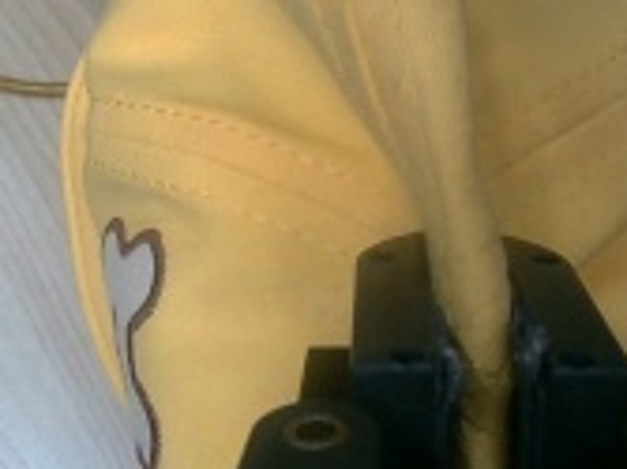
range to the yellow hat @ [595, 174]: 15.6 cm
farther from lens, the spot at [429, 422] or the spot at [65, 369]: the spot at [65, 369]
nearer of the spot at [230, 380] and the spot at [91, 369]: the spot at [230, 380]
